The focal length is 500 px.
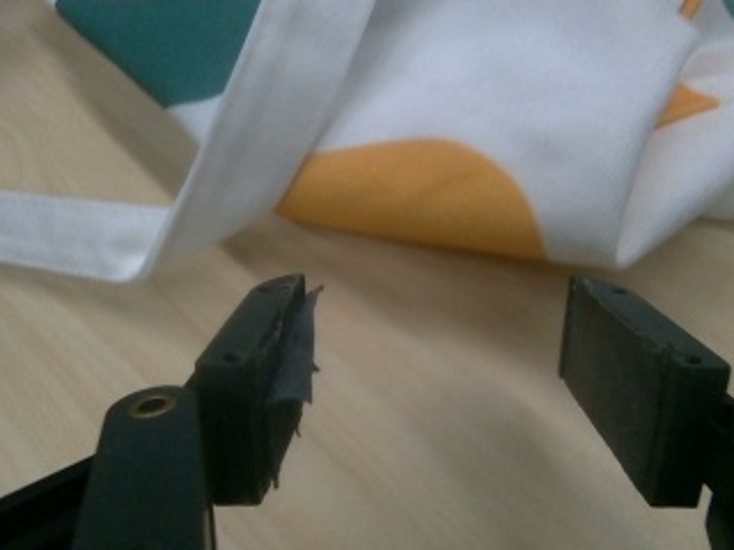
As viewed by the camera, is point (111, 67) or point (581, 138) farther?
point (111, 67)

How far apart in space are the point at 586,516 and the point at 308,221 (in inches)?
4.61

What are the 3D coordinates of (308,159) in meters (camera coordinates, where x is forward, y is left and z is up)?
(0.155, 0.018, 0.036)

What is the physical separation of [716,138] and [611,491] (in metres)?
0.101

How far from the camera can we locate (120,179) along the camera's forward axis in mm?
196

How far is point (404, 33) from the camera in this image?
158 millimetres

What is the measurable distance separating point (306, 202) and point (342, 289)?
3.0 centimetres

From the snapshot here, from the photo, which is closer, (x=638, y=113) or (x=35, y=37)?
(x=638, y=113)

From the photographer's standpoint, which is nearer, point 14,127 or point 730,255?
point 730,255

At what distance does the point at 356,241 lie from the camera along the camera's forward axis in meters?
0.171

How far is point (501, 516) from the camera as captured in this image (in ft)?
0.408

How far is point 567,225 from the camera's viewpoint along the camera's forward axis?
0.427 ft

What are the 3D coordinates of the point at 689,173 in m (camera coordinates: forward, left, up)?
(0.133, -0.089, 0.028)

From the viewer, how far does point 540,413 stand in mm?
135

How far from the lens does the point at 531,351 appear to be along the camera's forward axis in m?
0.144

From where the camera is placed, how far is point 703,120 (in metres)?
0.139

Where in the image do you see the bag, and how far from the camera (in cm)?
(501, 127), 13.6 cm

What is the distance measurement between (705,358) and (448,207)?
0.084 meters
